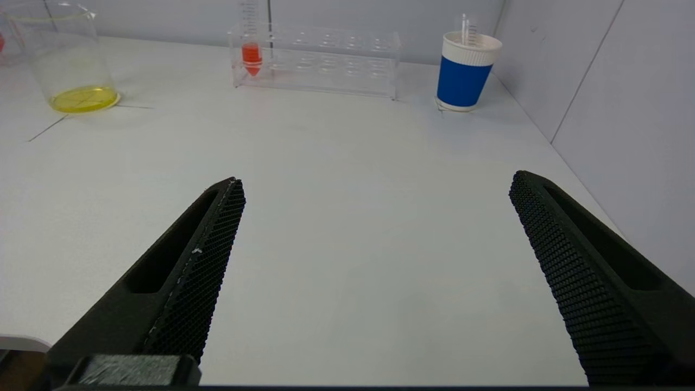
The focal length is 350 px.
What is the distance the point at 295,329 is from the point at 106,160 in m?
0.273

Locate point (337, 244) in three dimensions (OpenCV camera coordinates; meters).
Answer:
(-0.010, 0.036, 0.289)

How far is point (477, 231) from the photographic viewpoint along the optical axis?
12.35 inches

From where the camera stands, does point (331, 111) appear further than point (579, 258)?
Yes

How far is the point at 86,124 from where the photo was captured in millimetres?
403

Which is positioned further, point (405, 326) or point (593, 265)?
point (405, 326)

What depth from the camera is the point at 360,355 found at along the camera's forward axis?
218 millimetres

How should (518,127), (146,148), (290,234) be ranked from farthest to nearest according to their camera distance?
(518,127) > (146,148) > (290,234)

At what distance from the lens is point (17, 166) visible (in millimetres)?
334

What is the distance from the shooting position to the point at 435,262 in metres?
0.282

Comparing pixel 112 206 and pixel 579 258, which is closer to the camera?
pixel 579 258

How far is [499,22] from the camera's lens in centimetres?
63.0

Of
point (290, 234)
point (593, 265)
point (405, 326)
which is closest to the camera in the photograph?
point (593, 265)

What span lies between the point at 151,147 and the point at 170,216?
0.122 m

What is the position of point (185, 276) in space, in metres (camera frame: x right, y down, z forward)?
(-0.038, 0.018, 0.082)

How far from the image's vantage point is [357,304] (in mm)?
246

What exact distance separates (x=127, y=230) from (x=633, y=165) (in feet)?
1.452

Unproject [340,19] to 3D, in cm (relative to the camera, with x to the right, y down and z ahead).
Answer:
(-1.7, -32.1, 62.7)

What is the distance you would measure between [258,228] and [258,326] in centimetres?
9.1

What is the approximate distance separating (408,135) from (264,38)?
0.379 m

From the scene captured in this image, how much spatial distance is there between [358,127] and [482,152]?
0.503 ft

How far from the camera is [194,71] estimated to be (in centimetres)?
54.6

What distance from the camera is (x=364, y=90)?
20.66 inches
